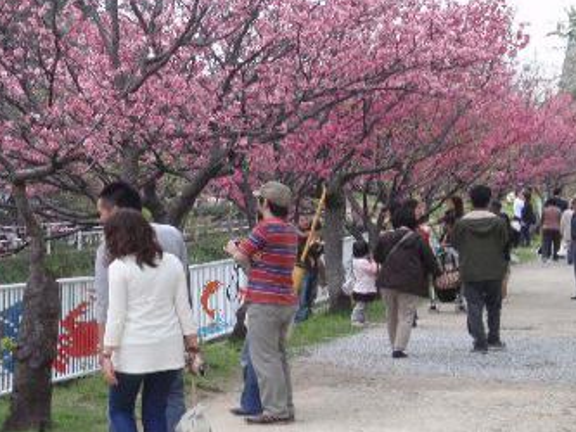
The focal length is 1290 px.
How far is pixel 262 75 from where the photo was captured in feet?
42.2

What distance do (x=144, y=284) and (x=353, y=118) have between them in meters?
10.7

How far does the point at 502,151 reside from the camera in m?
26.2

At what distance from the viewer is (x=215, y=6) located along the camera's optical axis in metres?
12.7

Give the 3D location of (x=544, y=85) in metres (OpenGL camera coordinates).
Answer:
(8.61, 4.39, -43.29)

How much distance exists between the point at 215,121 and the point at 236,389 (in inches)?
102

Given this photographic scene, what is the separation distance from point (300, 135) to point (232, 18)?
3633mm

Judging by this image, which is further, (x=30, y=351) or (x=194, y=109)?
(x=194, y=109)

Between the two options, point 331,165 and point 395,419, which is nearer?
point 395,419

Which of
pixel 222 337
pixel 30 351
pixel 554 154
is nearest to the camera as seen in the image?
pixel 30 351

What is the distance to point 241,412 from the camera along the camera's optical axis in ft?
31.8

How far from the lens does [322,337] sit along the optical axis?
51.3ft

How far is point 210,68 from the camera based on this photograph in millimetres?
13551

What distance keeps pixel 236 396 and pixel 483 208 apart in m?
4.02

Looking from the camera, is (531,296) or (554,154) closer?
(531,296)

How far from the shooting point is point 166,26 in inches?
494

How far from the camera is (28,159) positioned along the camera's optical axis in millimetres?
12727

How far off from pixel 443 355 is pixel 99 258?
22.4 ft

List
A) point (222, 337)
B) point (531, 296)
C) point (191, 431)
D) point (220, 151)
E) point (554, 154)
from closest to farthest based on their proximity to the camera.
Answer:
point (191, 431)
point (220, 151)
point (222, 337)
point (531, 296)
point (554, 154)

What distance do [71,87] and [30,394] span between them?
14.9 ft

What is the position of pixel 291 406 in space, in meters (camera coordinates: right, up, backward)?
(0.03, -1.40, -9.50)

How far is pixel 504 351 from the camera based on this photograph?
13754mm

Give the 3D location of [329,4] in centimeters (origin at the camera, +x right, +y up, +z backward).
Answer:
(42, 216, -1306)
